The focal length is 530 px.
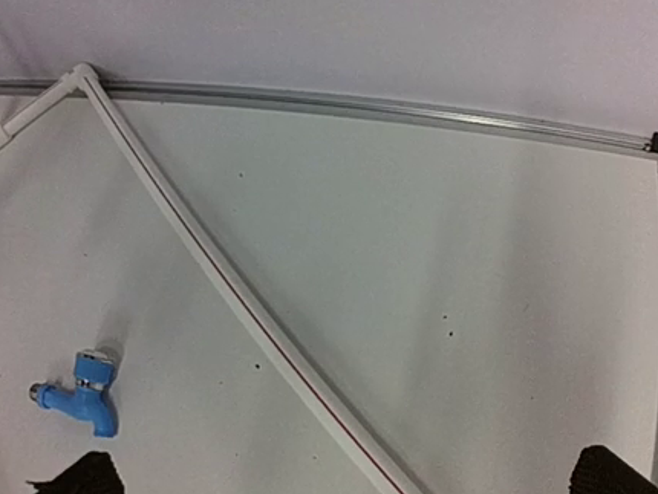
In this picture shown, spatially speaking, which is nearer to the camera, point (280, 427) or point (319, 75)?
point (280, 427)

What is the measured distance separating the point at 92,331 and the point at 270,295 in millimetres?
206

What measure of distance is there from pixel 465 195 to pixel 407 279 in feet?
0.370

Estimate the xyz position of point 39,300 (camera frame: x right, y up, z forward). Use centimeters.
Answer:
(-34.6, -6.7, 56.5)

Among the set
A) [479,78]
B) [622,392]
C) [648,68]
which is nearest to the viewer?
[622,392]

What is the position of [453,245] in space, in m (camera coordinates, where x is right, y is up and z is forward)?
(0.123, 0.001, 0.510)

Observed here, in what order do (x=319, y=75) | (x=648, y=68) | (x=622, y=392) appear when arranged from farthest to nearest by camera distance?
(x=319, y=75) → (x=648, y=68) → (x=622, y=392)

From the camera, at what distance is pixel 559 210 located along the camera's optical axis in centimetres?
50.6

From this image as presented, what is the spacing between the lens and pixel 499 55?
514 millimetres

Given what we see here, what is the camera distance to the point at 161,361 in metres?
0.505

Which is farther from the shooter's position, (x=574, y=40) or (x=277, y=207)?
(x=277, y=207)

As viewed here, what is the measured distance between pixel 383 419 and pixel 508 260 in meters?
0.193

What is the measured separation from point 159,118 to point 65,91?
20.4 centimetres

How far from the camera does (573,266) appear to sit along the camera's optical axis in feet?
1.558

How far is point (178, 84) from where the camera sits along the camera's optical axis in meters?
0.706

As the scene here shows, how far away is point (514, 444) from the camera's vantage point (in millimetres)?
412

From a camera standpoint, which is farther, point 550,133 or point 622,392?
point 550,133

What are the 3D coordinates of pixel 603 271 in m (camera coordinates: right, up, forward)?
(0.267, -0.026, 0.466)

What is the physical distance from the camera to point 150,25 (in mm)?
623

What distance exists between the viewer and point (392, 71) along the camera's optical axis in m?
0.586

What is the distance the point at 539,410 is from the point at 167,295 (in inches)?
15.05

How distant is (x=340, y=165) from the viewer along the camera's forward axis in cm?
57.8

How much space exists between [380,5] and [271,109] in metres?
0.200
